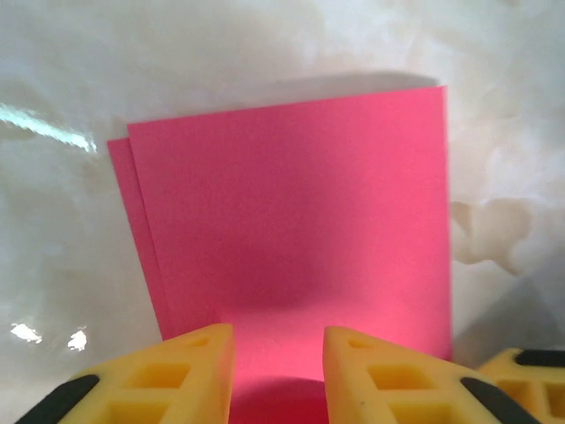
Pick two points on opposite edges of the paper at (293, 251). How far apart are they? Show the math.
True span ≈ 8.5 cm
Edge pixels: (275, 107), (309, 378)
Span in pixels = √((309 − 275)² + (378 − 107)²) = 273 px
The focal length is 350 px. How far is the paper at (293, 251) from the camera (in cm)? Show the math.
Distance = focal length × true span ÷ span in pixels = 350 × 8.5 ÷ 273 = 10.9 cm
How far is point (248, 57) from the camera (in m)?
0.089
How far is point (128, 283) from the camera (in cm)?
9.1
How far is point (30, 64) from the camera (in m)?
0.076
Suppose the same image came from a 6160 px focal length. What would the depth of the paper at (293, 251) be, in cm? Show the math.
Distance = focal length × true span ÷ span in pixels = 6160 × 8.5 ÷ 273 = 191.8 cm
